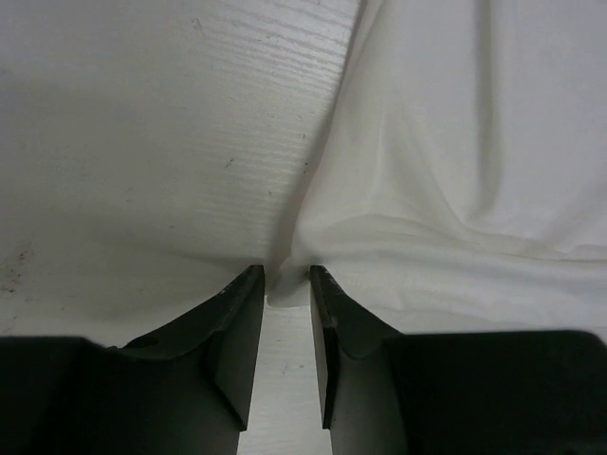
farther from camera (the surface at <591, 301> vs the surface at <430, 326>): The surface at <591, 301>.
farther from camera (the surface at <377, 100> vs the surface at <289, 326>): The surface at <289, 326>.
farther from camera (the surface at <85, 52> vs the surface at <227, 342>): The surface at <85, 52>.
